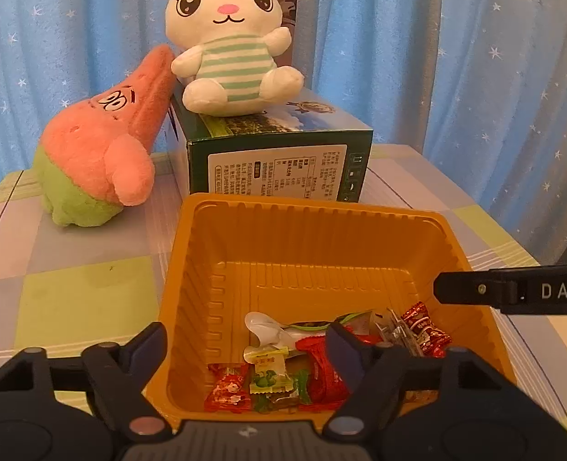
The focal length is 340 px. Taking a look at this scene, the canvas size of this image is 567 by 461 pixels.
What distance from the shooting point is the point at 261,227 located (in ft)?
1.07

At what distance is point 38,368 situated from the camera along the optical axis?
0.07 metres

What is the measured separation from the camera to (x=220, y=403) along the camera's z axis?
0.22m

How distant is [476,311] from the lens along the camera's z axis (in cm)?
26.3

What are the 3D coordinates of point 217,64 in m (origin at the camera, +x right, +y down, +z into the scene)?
(-0.059, -0.157, 0.291)

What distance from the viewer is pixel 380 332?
26.7 cm

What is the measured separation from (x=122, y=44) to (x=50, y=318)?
0.54 meters

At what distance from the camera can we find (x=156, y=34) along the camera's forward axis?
0.54 metres

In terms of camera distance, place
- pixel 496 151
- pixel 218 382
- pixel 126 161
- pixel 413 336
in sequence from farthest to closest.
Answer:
pixel 496 151 → pixel 126 161 → pixel 413 336 → pixel 218 382

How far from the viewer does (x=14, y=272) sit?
0.945 ft

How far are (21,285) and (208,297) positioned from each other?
8.22 inches

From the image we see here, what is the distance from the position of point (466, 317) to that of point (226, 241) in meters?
0.24

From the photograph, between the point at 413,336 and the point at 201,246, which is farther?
the point at 201,246

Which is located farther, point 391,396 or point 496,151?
point 496,151

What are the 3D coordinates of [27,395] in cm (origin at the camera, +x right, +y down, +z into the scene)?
(-5.7, 3.7, 5.3)

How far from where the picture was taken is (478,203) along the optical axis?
32.31 inches

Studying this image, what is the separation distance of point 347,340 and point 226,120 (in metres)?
0.27

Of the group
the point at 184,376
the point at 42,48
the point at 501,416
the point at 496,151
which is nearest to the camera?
the point at 501,416

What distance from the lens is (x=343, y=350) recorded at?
0.11 metres

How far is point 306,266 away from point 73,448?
316mm

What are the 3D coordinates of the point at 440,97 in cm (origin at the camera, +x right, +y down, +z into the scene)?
(36.6, -30.4, 68.3)

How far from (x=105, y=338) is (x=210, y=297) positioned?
104 millimetres

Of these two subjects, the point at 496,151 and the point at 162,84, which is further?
the point at 496,151
